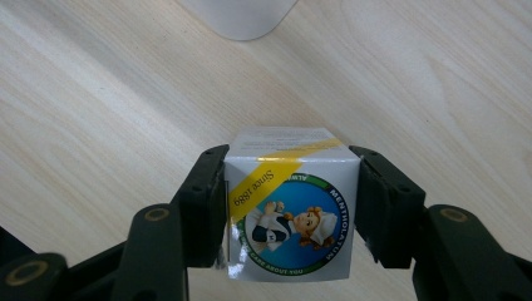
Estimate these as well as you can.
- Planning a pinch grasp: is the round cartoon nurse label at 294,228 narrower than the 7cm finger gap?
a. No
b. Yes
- b
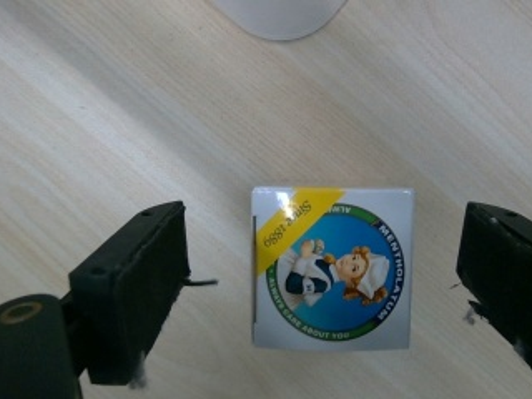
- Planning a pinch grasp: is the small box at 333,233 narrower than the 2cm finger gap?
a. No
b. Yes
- a
